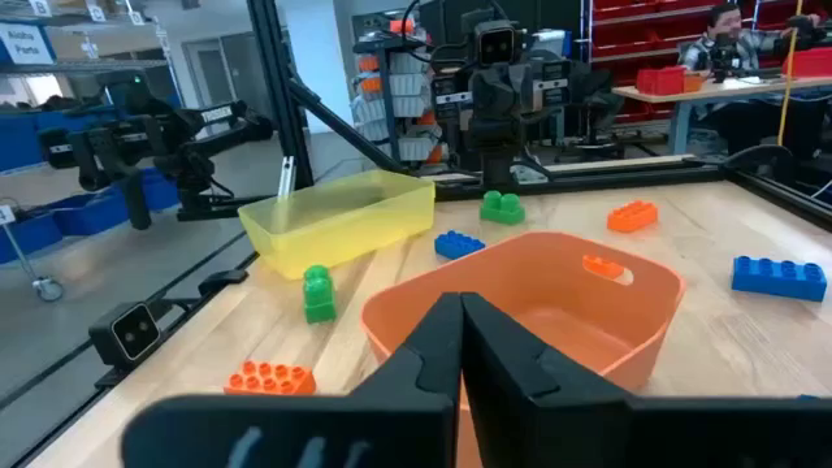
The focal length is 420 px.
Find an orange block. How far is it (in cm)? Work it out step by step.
Location: (261, 378)
Edges: (230, 377), (312, 377)
Size in the image = 312 - 230 = 82 px
Physical size ~ 6.8 cm
Distance from the camera = focal length * physical size / size in the image = 420 * 6.8 / 82 = 34.8 cm
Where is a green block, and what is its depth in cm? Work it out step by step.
Location: (501, 209)
Edges: (482, 204), (525, 211)
Size in the image = sqrt((525 - 482)**2 + (211 - 204)**2) = 44 px
Physical size ~ 6.4 cm
Distance from the camera = focal length * physical size / size in the image = 420 * 6.4 / 44 = 61.1 cm
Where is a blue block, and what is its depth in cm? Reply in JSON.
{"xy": [789, 280], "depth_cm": 36.3}
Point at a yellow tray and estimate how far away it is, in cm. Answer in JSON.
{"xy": [336, 220], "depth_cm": 53.5}
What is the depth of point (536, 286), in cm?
39.3
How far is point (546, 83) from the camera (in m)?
0.540
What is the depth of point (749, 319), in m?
0.351
